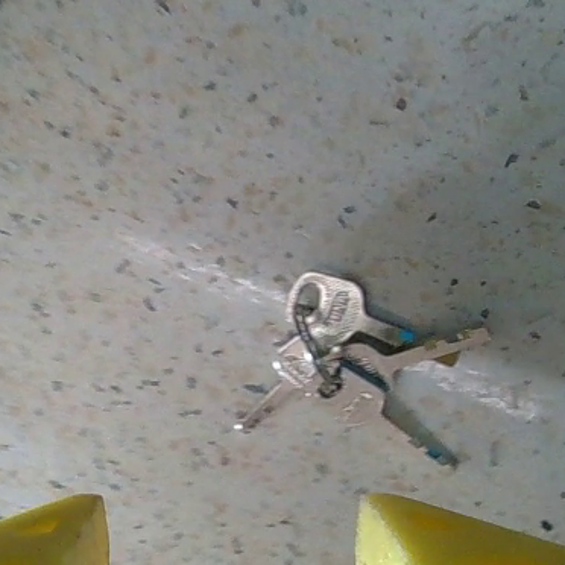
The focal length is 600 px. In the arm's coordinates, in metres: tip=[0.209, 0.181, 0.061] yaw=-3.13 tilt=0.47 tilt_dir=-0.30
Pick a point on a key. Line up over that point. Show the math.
Key: pixel (342, 340)
Spot straight below the gripper: (328, 389)
Gap right in the image ≈ 0.003 m
Gap up in the image ≈ 0.013 m
Image right, in the arm's axes = (cos(yaw), sin(yaw)) = (cos(-3.13), sin(-3.13)) = (-1.000, -0.012)
Image up, in the arm's axes = (-sin(yaw), cos(yaw)) = (0.012, -1.000)
Move = gap right × image right + gap up × image up = 0.003 × (-1.000, -0.012) + 0.013 × (0.012, -1.000) = (-0.003, -0.013) m
Target = tip + move = (0.209, 0.181) + (-0.003, -0.013) = (0.206, 0.168) m
Length of the move = √((-0.003)² + (-0.013)²) = 0.013 m
Lined up before moving (within 0.02 m)? 0.013 < 0.02, so yes
